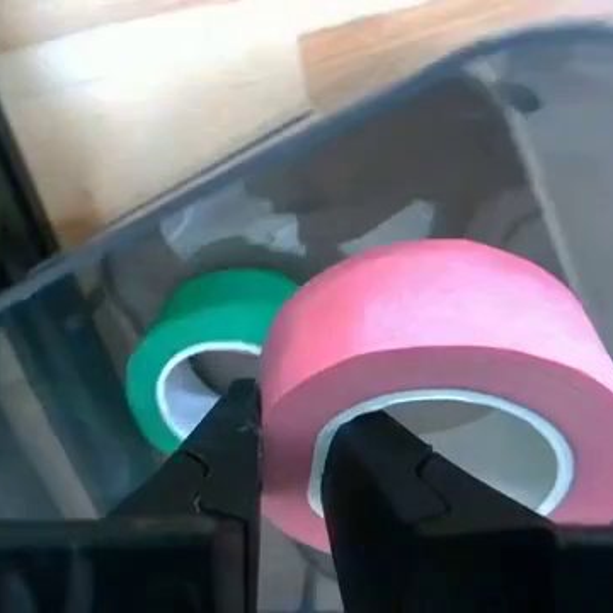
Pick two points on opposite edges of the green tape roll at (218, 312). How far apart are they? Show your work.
True span ≈ 5.8 cm
Opposite edges: (135, 417), (260, 271)
Span in the image = √((260 - 135)² + (417 - 271)²) = 192 px
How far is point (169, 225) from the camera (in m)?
0.164
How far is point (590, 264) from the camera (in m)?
0.153
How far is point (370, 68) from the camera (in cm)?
13.7
